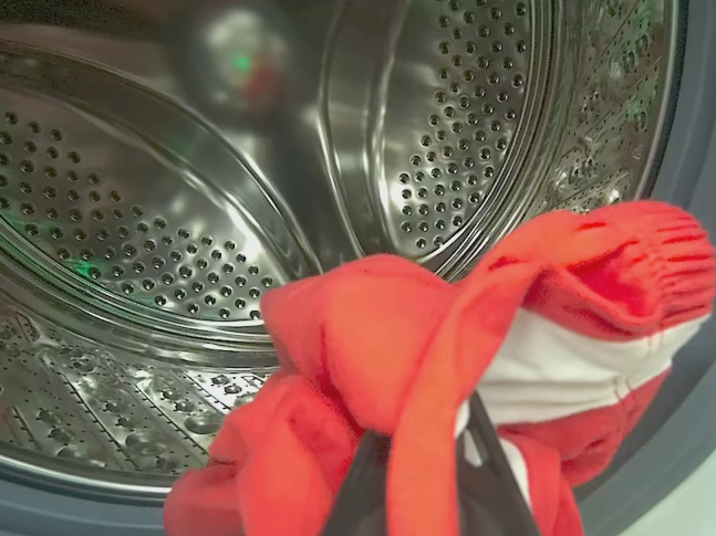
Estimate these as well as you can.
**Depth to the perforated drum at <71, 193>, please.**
The perforated drum at <71, 193> lies at roughly 46.9 cm from the camera.

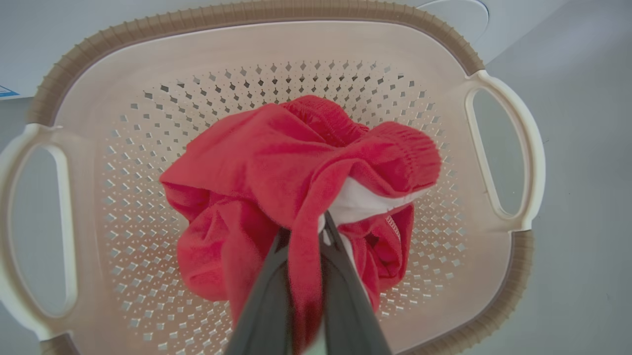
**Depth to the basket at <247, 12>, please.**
The basket at <247, 12> lies at roughly 17.6 cm from the camera.

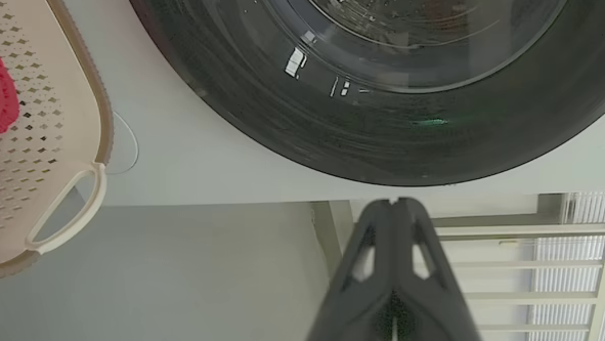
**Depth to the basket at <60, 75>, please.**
The basket at <60, 75> lies at roughly 56.2 cm from the camera.

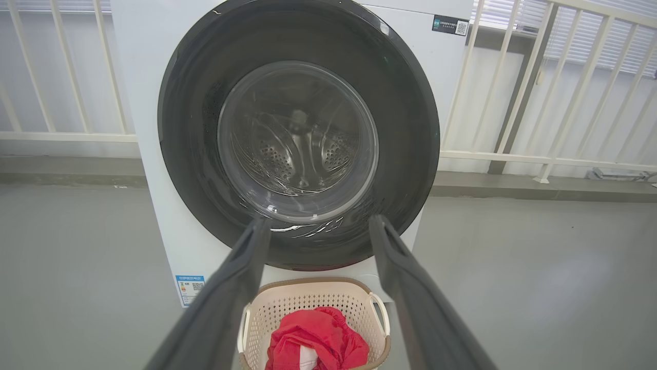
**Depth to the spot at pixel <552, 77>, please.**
The spot at pixel <552, 77> lies at roughly 147.3 cm from the camera.

